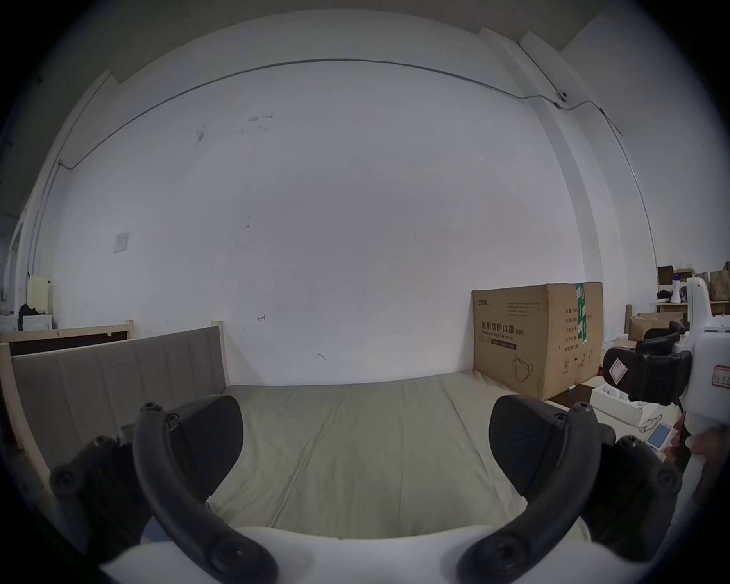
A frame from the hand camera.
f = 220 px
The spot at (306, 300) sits 119.1 cm from the camera.
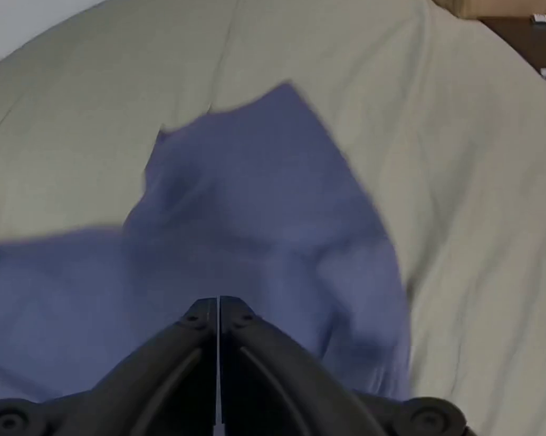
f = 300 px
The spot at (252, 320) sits 9.1 cm from the camera.
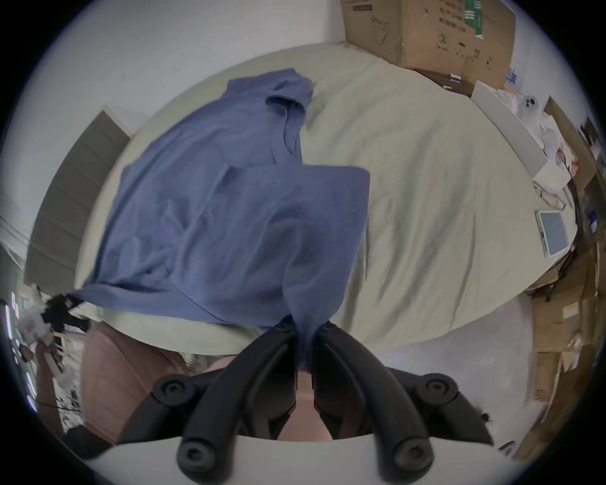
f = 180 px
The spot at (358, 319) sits 14.0 cm from the camera.
